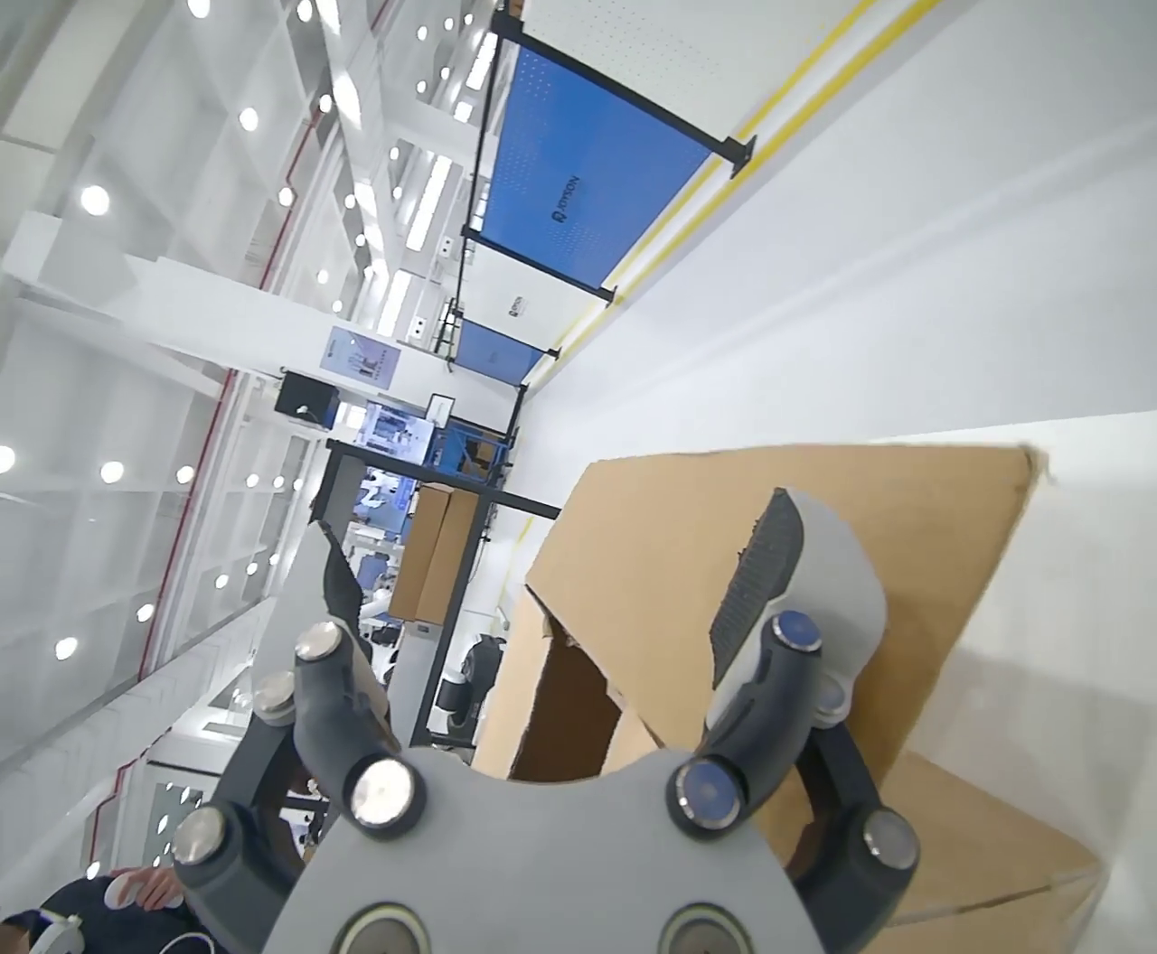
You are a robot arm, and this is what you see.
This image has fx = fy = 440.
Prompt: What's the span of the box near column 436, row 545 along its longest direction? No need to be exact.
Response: Approximately 28 centimetres.

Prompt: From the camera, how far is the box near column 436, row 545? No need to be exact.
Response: Approximately 93 centimetres.

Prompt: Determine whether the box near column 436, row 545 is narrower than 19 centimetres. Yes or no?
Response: Yes.

